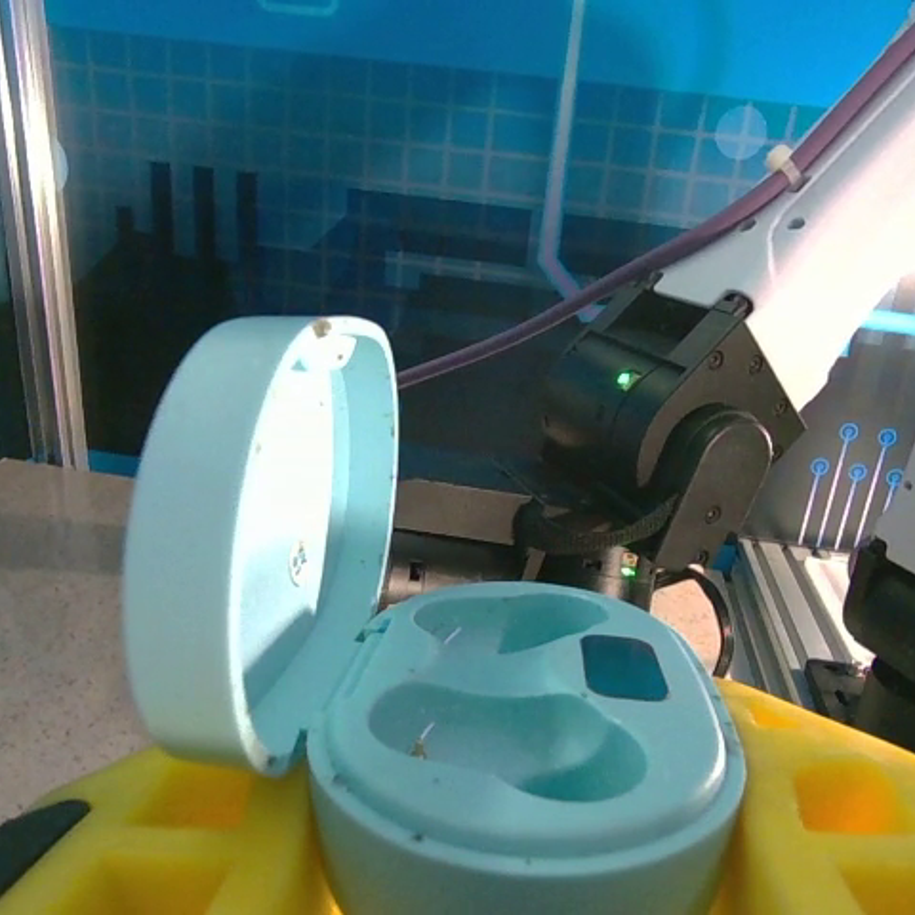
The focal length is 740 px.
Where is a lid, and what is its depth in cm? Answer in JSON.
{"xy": [212, 553], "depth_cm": 5.3}
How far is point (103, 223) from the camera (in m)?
0.725
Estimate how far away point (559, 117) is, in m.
0.648
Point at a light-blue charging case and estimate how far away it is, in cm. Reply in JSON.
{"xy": [521, 748], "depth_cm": 7.1}
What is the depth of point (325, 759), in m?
0.062
